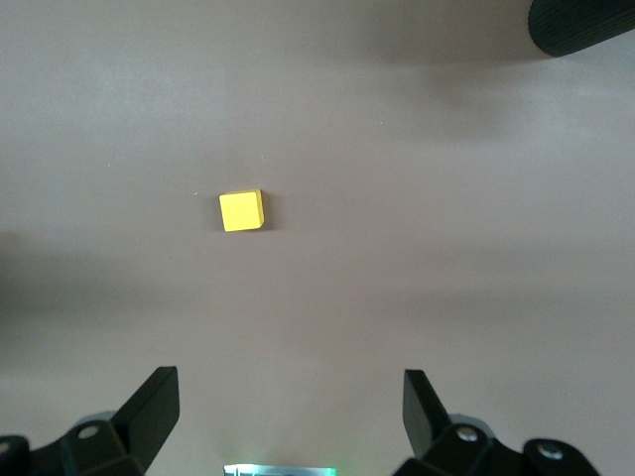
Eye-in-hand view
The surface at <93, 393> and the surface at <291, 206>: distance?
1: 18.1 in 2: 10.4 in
1
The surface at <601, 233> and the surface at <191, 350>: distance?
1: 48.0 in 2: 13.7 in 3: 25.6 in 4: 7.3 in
3
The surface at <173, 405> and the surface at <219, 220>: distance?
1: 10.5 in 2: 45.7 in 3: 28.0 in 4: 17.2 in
4
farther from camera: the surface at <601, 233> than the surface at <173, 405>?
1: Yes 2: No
1
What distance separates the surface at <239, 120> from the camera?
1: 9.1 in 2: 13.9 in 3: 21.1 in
3
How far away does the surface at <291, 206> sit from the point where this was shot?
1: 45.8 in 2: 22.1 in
2
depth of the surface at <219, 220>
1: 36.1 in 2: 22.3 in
2
